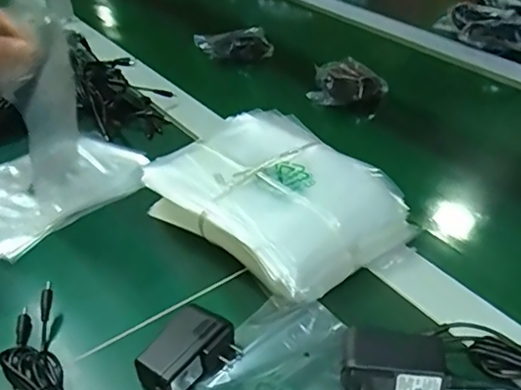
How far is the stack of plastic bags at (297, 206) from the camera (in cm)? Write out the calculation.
Endpoints: (143, 175), (418, 231)
Physical size ≈ 27.4 cm
Apparent size = √((418 - 143)² + (231 - 175)²) = 281 px
Focal length ≈ 540 px
Depth = focal length × physical size / apparent size = 540 × 27.4 / 281 = 52.7 cm
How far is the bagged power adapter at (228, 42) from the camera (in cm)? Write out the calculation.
Endpoints: (201, 51), (269, 42)
Physical size ≈ 11.5 cm
Apparent size = √((269 - 201)² + (51 - 42)²) = 69 px
Depth = focal length × physical size / apparent size = 540 × 11.5 / 69 = 90.0 cm
